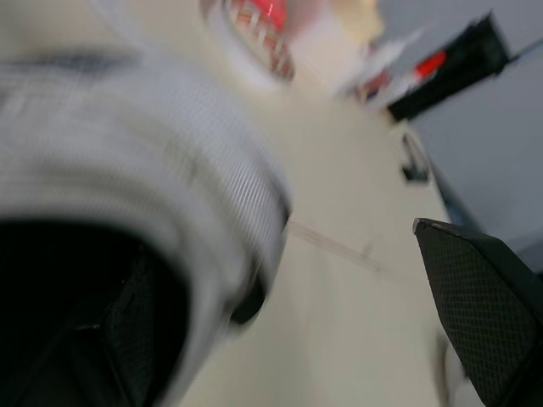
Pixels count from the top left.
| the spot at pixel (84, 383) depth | 6.0 cm. |
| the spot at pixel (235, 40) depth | 26.3 cm. |
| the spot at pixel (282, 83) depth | 30.3 cm. |
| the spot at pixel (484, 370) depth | 6.7 cm. |
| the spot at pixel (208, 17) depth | 24.7 cm. |
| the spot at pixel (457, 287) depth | 7.6 cm. |
